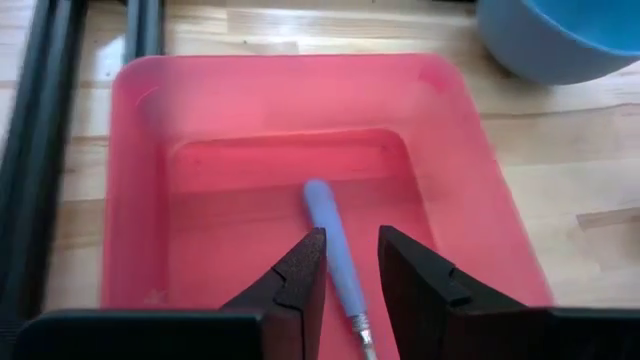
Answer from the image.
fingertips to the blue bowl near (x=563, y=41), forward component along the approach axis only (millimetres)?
147 millimetres
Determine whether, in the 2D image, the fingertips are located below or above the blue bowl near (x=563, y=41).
below
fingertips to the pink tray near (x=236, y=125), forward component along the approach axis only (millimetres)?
115 millimetres
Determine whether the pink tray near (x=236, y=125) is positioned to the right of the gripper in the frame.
no
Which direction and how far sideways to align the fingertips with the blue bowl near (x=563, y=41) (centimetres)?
right 15.6 centimetres
